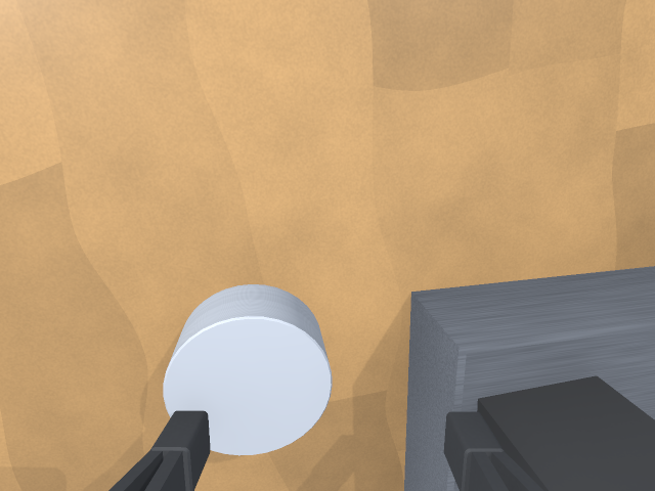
Q1. Next target the block: what gripper-frame move gets the fingertips there, in m? Answer in a sentence.
A1. In the tool frame, the block is offset from the fingertips by 0.084 meters right, 0.017 meters down and 0.020 meters forward.

Q2. Verify: TCP axis passes within 0.01 meters of the cylinder.
A2. no

Q3. Determine whether the tray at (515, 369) is within 0.2 meters of the end-effector fingertips.
A3. yes

